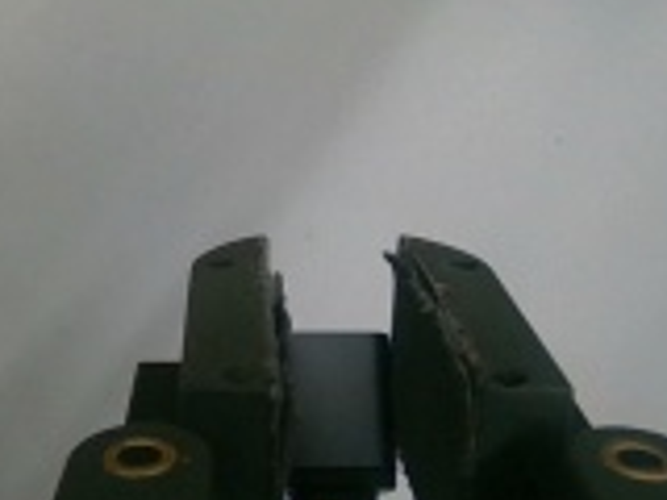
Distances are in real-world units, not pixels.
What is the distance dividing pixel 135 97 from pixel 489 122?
9.1 centimetres

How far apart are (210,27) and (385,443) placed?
172 millimetres

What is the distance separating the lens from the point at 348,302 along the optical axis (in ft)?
0.681

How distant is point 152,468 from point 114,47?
6.99 inches

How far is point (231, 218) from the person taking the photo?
21.1 cm

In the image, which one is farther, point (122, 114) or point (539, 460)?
point (122, 114)

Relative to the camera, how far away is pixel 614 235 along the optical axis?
9.11 inches

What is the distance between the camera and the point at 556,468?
2.90 inches

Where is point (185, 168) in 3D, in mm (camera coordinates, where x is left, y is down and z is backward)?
(36, -19, -215)

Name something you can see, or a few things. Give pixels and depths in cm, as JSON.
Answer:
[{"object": "small black flash drive", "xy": [339, 422], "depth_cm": 8.8}]

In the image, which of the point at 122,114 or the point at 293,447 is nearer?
the point at 293,447

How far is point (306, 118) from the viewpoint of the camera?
0.229 meters

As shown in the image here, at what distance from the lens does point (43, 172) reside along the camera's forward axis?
206 mm

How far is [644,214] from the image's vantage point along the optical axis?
236 mm

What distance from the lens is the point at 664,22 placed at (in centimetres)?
27.1

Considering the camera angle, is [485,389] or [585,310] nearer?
[485,389]

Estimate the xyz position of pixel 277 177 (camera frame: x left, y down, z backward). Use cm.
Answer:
(1.4, -1.8, -21.9)

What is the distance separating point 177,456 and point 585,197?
0.184m
